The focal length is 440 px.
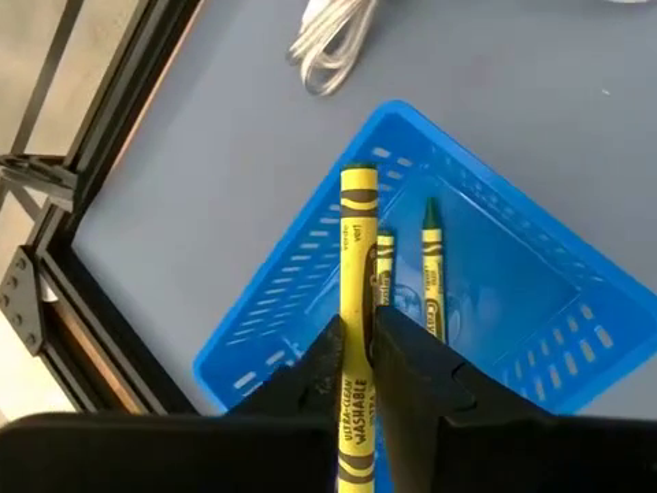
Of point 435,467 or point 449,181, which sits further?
point 449,181

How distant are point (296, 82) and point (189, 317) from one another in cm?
15.4

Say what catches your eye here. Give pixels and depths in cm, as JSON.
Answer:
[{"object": "yellow crayon", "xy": [356, 329], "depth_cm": 9.7}, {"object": "blue basket", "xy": [570, 322], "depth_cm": 17.6}]

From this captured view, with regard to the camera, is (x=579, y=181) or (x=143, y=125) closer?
(x=579, y=181)

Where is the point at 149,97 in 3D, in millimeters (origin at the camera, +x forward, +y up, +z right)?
(263, 91, -109)

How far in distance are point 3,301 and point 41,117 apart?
141.3 cm

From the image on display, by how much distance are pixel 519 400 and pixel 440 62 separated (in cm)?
17.1

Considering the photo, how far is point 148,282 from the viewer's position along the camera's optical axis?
0.28m

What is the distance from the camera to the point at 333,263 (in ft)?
0.74

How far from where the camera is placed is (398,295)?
0.22m

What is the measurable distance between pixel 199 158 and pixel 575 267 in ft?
0.65

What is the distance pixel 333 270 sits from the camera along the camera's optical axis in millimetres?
230

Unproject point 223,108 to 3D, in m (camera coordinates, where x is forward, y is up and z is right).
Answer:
(0.245, 0.077, -0.059)

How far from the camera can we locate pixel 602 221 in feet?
0.60

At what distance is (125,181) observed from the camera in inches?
11.04

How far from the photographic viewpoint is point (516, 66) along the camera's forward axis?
0.19 metres

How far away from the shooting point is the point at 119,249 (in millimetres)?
290

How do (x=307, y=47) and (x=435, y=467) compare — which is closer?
(x=435, y=467)
